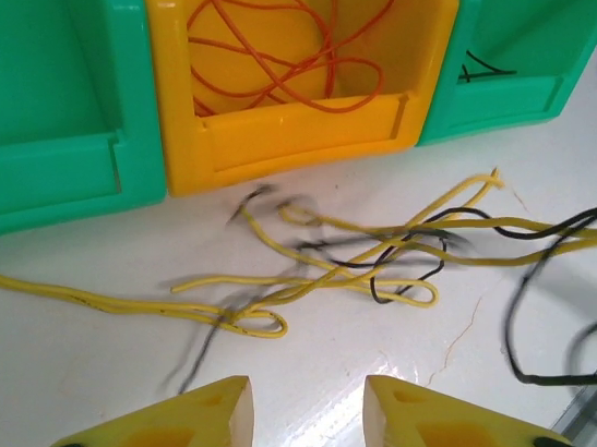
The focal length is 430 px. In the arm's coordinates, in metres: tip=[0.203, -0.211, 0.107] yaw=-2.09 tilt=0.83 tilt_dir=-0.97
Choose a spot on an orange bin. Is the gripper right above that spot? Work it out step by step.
Orange bin: at (289, 141)
Where the gripper would land: (211, 382)
Error right in the image ≈ 0.017 m
Error up in the image ≈ 0.091 m
Image right, in the arm's axes = (cos(yaw), sin(yaw)) = (cos(-2.09), sin(-2.09)) = (-0.496, -0.868)
Image up, in the arm's axes = (-sin(yaw), cos(yaw)) = (0.868, -0.496)
Move = error right · image right + error up · image up = 0.017 · (-0.496, -0.868) + 0.091 · (0.868, -0.496) = (0.071, -0.060) m
Goal = tip + move = (0.203, -0.211) + (0.071, -0.060) = (0.274, -0.271) m
Distance to move = √(0.071² + (-0.060)²) = 0.093 m
Lined up (within 0.02 m)? 0.093 ≥ 0.02, so no
